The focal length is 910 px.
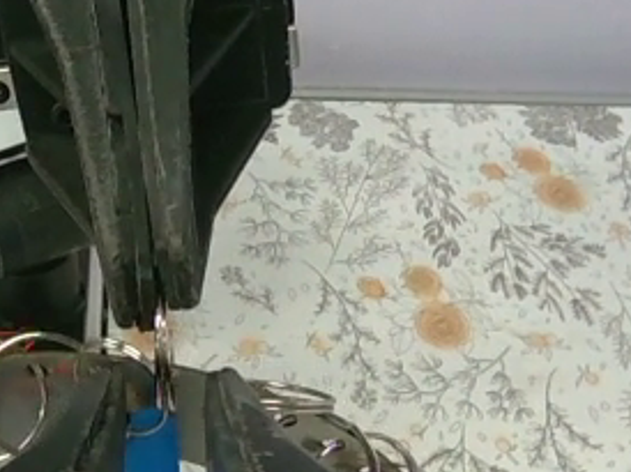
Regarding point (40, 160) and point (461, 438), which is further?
point (461, 438)

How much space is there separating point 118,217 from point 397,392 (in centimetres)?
48.5

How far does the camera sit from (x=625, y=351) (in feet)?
2.156

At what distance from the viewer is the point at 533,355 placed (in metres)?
0.642

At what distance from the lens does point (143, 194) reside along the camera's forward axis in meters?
0.139

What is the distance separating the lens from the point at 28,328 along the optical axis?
0.574m

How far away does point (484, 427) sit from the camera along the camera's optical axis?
23.42 inches

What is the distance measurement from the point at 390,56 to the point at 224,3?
69.7 centimetres

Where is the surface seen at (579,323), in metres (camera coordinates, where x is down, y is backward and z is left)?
(0.062, -0.669, -0.183)

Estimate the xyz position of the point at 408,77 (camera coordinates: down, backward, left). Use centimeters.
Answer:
(-15.0, -88.9, -8.5)

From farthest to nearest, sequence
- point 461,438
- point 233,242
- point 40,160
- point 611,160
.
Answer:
point 611,160 → point 233,242 → point 461,438 → point 40,160

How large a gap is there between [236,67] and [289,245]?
0.487 meters

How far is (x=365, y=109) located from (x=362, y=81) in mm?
91

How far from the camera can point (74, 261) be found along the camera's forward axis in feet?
1.879

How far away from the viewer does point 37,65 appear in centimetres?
18.1

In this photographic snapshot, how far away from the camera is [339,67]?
869mm

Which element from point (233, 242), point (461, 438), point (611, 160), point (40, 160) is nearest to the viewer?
point (40, 160)

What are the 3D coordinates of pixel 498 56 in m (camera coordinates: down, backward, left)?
(-0.167, -0.884, -0.167)

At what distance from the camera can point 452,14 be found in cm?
84.2

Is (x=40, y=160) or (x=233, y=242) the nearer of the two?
(x=40, y=160)

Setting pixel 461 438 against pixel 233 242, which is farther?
pixel 233 242

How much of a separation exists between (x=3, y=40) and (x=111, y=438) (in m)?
0.110

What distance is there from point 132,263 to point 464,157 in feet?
2.161
